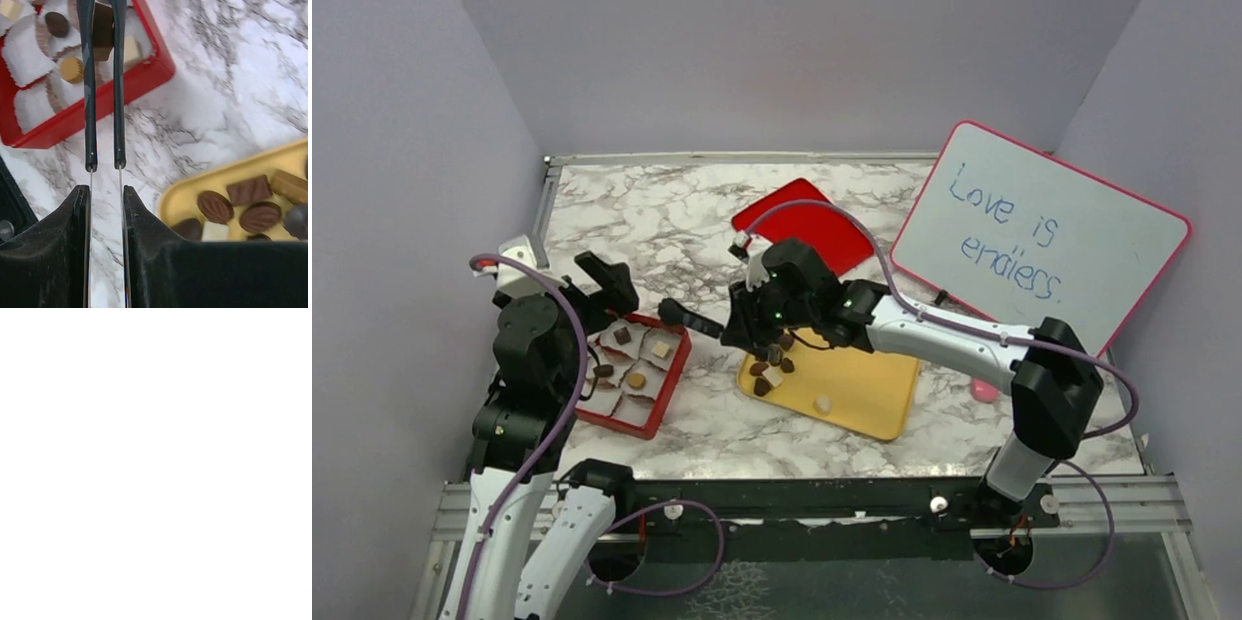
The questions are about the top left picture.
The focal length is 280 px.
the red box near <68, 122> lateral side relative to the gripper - Left
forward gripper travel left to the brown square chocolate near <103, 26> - 3.1 inches
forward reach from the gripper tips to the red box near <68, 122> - 5.5 inches
